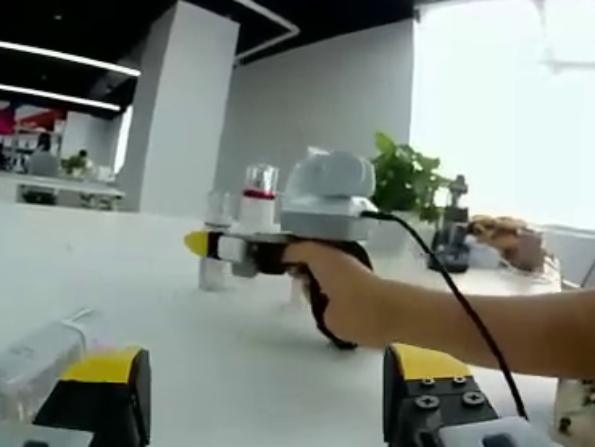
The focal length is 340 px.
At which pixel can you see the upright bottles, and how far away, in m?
(260,210), 0.467 m

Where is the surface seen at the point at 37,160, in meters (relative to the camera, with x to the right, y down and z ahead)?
(-2.957, -0.676, 3.041)

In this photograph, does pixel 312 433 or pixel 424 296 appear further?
pixel 424 296

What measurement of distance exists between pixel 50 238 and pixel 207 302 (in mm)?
357

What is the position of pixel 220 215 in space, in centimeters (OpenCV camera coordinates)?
(-9.3, -0.9, 40.3)

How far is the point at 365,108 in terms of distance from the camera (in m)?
2.743

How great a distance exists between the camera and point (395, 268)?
2.434ft

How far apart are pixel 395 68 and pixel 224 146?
235.0 centimetres

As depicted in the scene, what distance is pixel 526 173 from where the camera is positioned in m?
1.904

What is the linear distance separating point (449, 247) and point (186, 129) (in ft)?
8.410

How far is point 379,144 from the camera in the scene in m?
1.121

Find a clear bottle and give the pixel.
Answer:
[34, 363]

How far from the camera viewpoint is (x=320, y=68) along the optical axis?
3.110 m

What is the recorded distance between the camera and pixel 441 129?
7.629ft

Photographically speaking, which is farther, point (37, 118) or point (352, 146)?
point (37, 118)

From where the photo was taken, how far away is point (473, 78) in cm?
212.0

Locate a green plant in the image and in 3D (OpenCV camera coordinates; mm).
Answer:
(402, 176), at (321, -137, 1001)

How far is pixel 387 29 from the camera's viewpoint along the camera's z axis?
2.557m

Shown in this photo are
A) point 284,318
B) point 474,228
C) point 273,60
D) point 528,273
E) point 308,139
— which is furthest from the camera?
point 273,60

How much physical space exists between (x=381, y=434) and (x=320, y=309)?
12.6 centimetres
